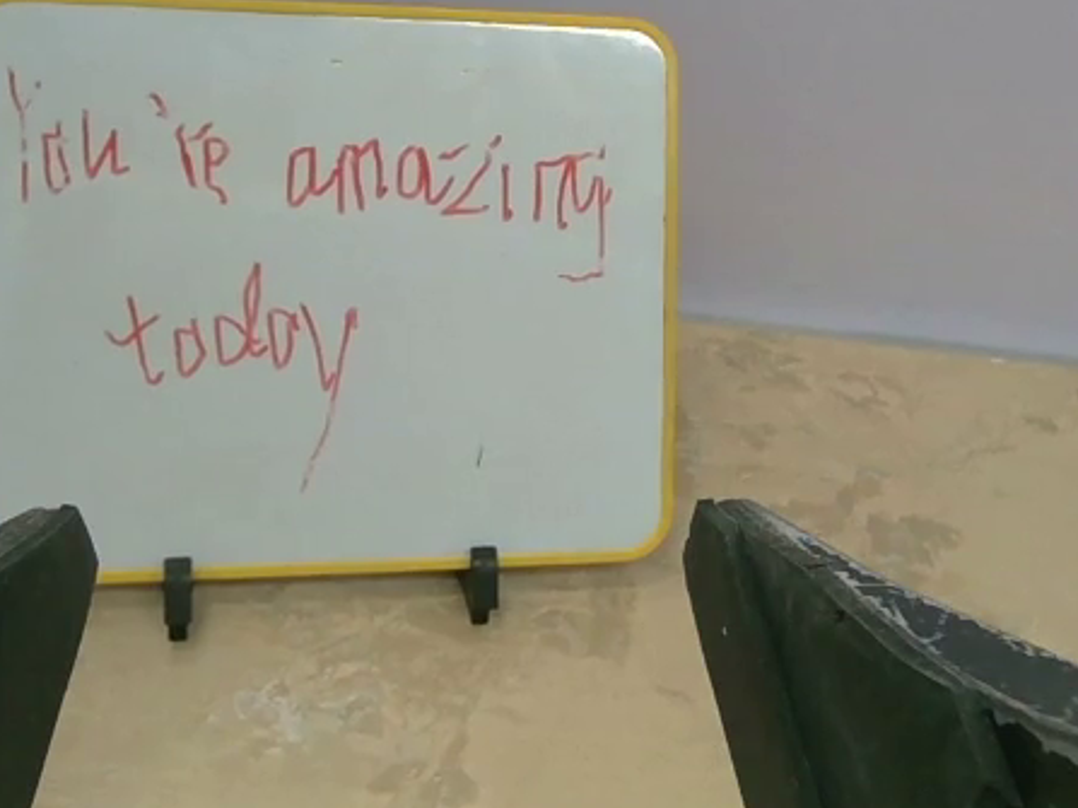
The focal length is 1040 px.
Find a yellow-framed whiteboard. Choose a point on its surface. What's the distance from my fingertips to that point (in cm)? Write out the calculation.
Where the fingertips would meet: at (392, 525), depth ≈ 14.8 cm
Yellow-framed whiteboard: at (314, 278), depth ≈ 50.2 cm
Ahead = object depth - fingertip depth = 50.2 - 14.8 = 35.4 cm
Right of the fingertips ≈ -5.6 cm
Down from the fingertips ≈ -5.9 cm
Total distance = √(ahead² + right² + down²) = √(35.4² + (-5.6)² + (-5.9)²) = 36.3 cm
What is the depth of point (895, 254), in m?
0.744
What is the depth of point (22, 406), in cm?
48.1
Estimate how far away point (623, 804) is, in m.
0.462
